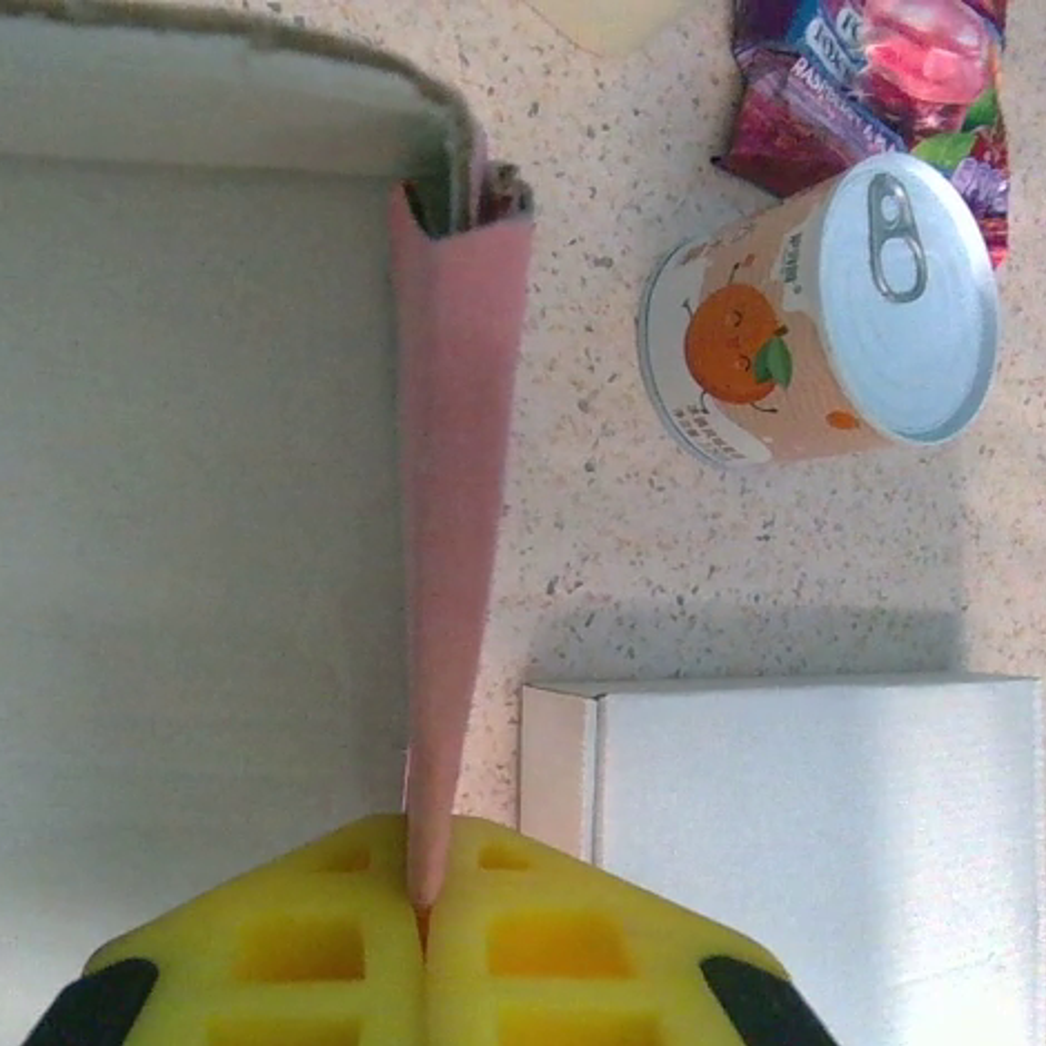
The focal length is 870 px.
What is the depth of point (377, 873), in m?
0.077
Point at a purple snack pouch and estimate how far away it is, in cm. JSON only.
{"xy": [866, 79], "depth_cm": 28.0}
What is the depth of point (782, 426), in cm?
23.4
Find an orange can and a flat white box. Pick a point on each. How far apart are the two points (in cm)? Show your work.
Orange can: at (822, 312), depth ≈ 20.8 cm
Flat white box: at (811, 824), depth ≈ 23.9 cm
Gap across the image ≈ 13.3 cm
Depth gap = 23.9 - 20.8 = 3.1 cm
Total distance = sqrt(gap across the image^2 + depth gap^2) = sqrt(13.3^2 + 3.1^2) = 13.7 cm
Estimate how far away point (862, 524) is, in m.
0.306
